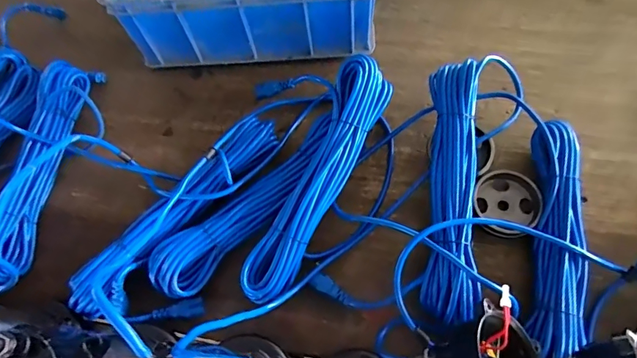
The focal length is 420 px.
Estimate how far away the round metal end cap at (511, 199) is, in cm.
56.5
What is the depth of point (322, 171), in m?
0.538
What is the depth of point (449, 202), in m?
0.514
